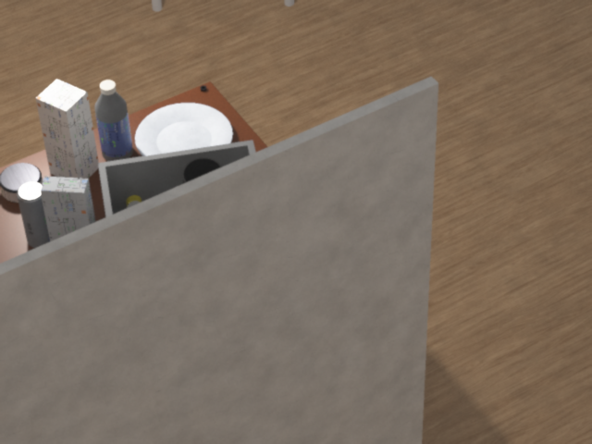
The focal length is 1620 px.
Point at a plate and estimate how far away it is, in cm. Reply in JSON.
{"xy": [182, 129], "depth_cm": 331.6}
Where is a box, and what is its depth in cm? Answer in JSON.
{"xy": [67, 130], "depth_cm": 310.6}
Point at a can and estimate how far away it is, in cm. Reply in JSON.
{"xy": [33, 214], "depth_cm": 302.6}
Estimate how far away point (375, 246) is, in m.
2.716
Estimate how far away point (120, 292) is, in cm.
244.1
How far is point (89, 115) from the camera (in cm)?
314.2
